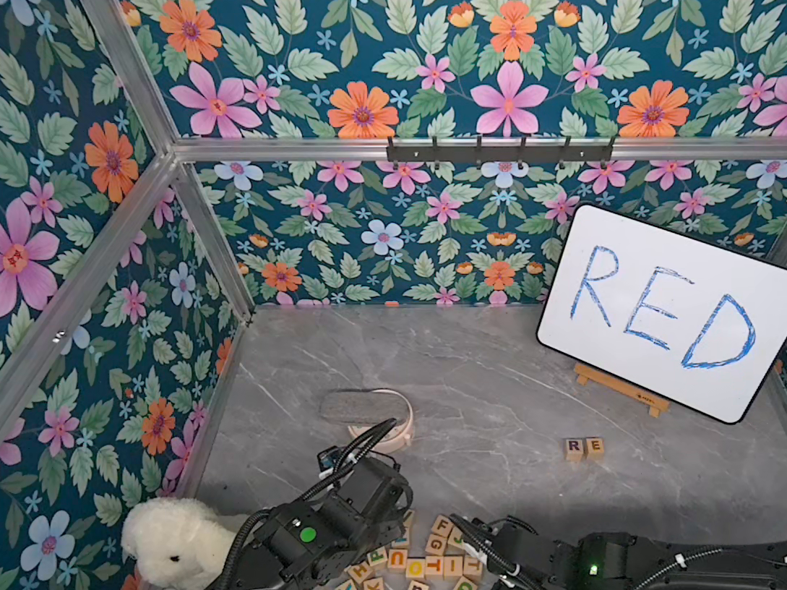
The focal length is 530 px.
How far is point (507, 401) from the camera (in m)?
1.070
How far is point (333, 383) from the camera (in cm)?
109.8
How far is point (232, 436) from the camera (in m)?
1.022
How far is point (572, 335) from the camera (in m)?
1.050
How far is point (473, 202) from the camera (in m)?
1.060
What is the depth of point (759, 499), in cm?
93.7
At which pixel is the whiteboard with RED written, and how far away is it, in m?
(702, 327), 0.936 m
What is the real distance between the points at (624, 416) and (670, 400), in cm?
9.5
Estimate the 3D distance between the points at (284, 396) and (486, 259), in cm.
51.7
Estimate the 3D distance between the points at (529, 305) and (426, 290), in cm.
24.6
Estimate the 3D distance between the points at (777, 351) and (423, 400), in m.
0.649
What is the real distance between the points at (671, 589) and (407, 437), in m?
0.565
